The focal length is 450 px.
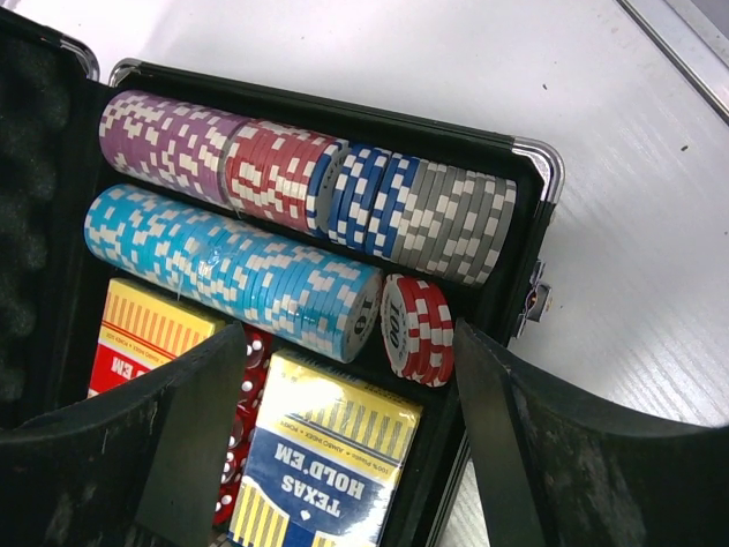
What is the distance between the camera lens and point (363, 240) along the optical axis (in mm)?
165

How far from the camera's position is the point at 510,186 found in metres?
0.148

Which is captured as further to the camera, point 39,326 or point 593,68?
point 39,326

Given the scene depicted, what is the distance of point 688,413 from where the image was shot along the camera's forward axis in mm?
165

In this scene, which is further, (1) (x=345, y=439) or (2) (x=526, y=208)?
(1) (x=345, y=439)

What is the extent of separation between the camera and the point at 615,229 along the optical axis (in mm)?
171

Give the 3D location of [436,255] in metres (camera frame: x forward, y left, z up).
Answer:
(0.153, -0.024, 0.006)

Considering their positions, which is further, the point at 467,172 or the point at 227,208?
the point at 227,208

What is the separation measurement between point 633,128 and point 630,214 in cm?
3.2

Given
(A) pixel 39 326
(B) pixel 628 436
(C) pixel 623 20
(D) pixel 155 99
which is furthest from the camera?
(A) pixel 39 326

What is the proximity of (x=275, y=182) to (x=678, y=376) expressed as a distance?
0.166 m

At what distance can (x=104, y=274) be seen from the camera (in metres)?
0.223

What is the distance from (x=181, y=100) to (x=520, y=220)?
0.512ft

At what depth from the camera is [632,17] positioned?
0.546 feet

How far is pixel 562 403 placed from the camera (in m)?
0.081

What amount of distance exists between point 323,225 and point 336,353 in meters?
0.049

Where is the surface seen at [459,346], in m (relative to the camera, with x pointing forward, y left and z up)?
(0.135, -0.028, -0.022)

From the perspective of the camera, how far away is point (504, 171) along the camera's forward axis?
0.506ft

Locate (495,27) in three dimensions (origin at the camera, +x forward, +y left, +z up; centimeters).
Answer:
(18.3, -5.3, 10.1)

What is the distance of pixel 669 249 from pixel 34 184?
10.67 inches

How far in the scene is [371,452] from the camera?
176 millimetres

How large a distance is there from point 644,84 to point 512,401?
0.471ft

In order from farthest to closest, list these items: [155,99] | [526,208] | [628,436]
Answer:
[155,99] → [526,208] → [628,436]
